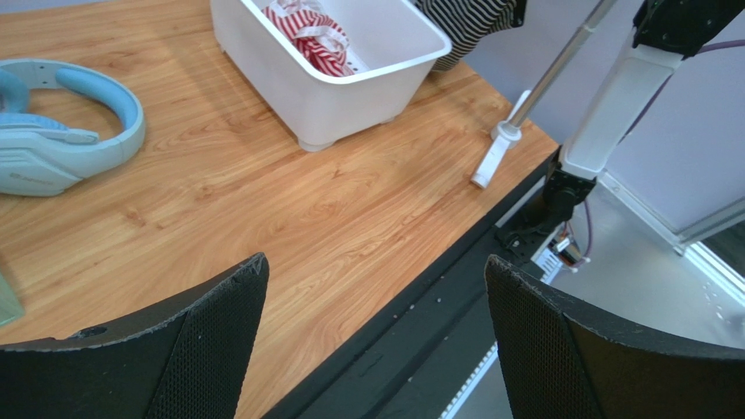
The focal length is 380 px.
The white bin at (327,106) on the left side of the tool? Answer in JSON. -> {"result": true}
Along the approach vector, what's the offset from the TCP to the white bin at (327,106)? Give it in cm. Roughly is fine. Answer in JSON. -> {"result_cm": 36}
